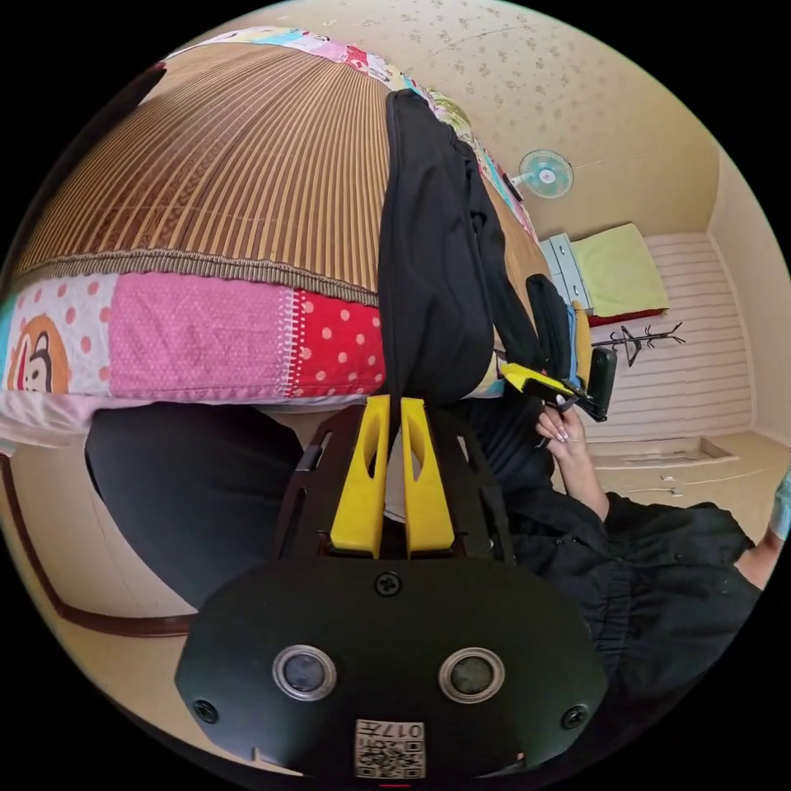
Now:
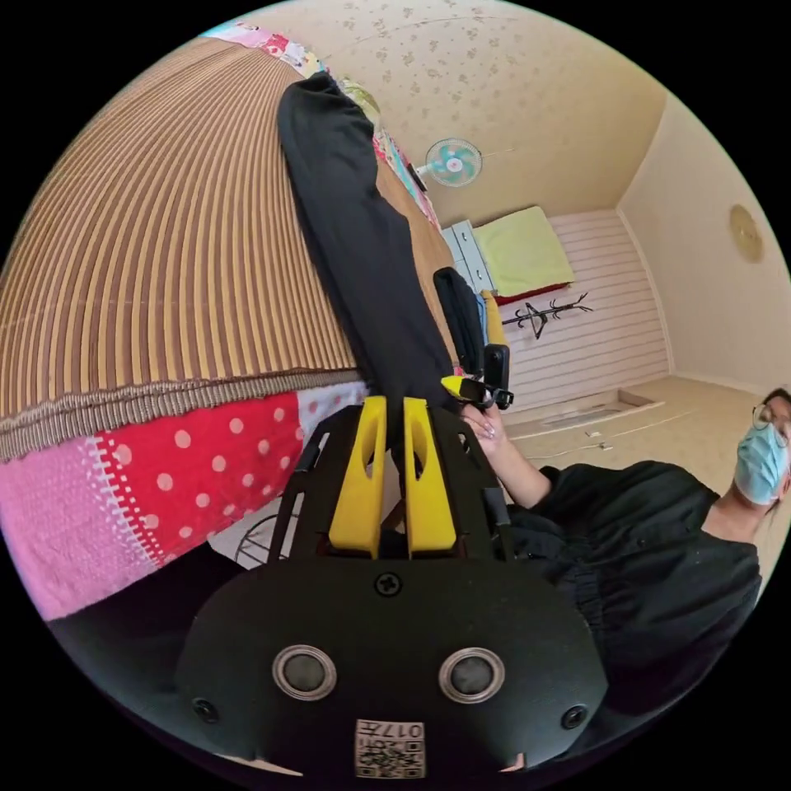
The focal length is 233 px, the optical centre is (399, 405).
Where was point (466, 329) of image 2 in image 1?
[554, 334]
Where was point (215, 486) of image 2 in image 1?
[347, 353]
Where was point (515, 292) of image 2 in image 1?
[611, 313]
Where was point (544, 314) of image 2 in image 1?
[638, 340]
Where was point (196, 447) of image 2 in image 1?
[346, 323]
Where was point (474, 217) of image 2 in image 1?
[571, 230]
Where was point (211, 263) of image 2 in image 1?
[365, 231]
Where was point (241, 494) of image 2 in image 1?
[359, 369]
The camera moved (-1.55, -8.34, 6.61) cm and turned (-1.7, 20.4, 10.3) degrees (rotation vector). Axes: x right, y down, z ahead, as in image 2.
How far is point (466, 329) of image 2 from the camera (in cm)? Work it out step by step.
In image 1: (554, 334)
Lens distortion: too large to triangulate
Depth: about 78.8 cm
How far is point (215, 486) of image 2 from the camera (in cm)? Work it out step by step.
In image 1: (347, 353)
Lens distortion: too large to triangulate
Depth: about 10.5 cm
